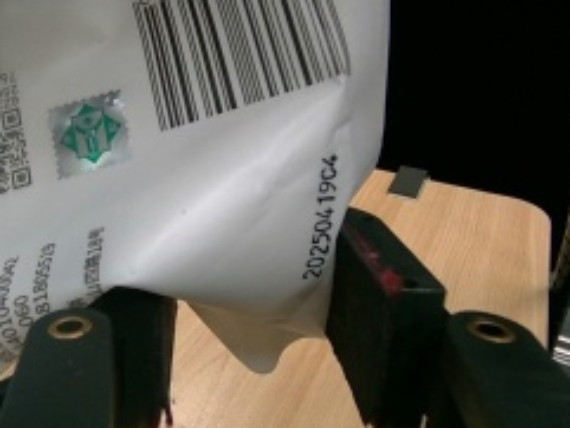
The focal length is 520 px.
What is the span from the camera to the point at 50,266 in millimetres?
71

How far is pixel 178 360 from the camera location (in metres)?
0.238

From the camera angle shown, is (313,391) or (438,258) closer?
(313,391)

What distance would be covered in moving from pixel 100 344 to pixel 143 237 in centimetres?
1.8

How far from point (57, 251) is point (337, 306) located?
1.82 inches

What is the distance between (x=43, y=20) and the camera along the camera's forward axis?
7.0 centimetres

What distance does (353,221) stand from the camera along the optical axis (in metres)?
0.091

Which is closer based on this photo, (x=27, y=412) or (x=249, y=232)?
(x=27, y=412)

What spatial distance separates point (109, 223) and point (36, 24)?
0.102 ft

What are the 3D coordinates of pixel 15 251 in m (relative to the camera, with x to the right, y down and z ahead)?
(-0.041, 0.006, 0.072)

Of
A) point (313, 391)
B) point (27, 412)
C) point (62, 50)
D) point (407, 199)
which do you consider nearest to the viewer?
point (27, 412)

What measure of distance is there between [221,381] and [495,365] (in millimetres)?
184

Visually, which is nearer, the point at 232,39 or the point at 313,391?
the point at 232,39

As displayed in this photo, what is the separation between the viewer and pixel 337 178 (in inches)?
3.16

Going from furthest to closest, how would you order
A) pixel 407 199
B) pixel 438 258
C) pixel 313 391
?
pixel 407 199
pixel 438 258
pixel 313 391

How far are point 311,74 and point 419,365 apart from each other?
0.044m

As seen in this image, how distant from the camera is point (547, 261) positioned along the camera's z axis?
326 millimetres

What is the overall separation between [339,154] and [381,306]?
2.3 centimetres

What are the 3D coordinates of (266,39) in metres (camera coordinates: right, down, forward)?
(-0.003, -0.026, 0.076)

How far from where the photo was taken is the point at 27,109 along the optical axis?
72 millimetres

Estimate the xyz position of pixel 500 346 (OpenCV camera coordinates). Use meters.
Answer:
(0.026, 0.016, 0.068)

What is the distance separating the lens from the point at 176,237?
7.1cm

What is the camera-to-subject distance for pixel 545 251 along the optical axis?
0.335 m
